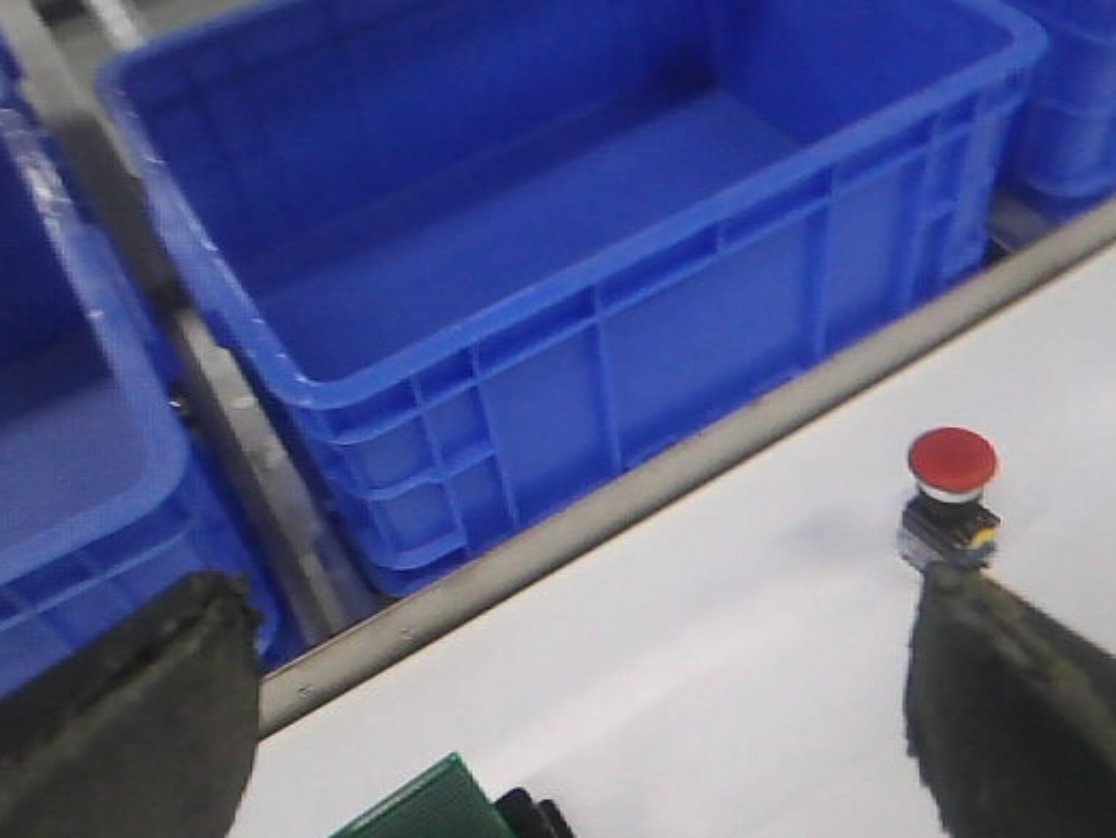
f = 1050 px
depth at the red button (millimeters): 475
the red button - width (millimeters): 38
